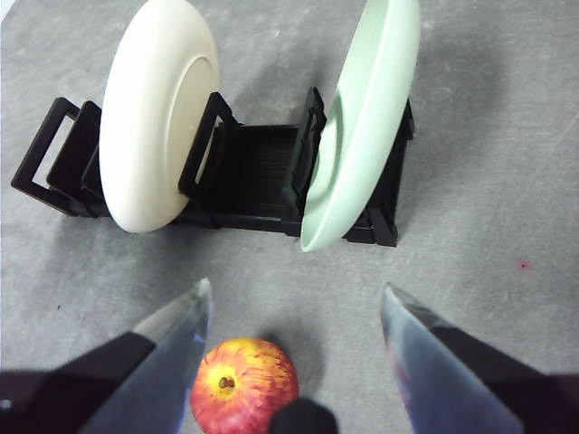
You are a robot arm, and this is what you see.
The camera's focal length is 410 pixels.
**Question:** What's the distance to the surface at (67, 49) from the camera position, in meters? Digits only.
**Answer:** 0.674

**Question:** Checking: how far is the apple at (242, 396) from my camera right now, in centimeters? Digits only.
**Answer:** 26.8

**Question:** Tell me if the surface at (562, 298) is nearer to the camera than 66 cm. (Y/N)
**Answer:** Y

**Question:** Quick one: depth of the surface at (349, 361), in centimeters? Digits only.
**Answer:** 31.7

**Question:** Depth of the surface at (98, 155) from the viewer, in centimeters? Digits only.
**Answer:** 41.1

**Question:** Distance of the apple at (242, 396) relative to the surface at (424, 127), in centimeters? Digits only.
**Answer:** 27.5

